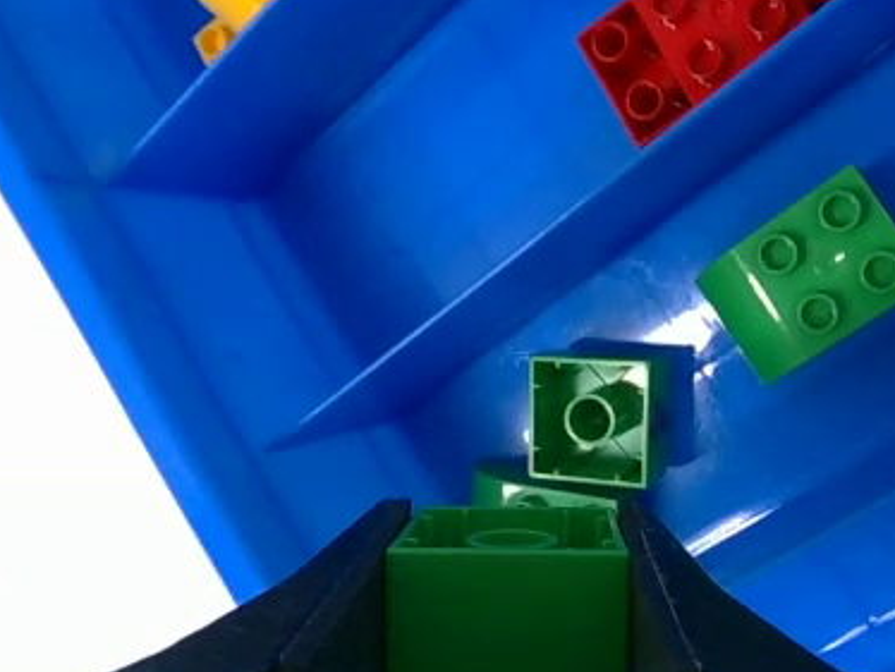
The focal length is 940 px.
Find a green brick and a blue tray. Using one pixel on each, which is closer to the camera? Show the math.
Green brick: at (807, 280), depth ≈ 21.3 cm
Blue tray: at (314, 245), depth ≈ 28.2 cm
Compare the depths: 21.3 < 28.2
Closer to the camera: green brick
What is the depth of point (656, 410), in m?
0.233
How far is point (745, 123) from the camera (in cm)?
20.2
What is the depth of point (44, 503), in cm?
34.8
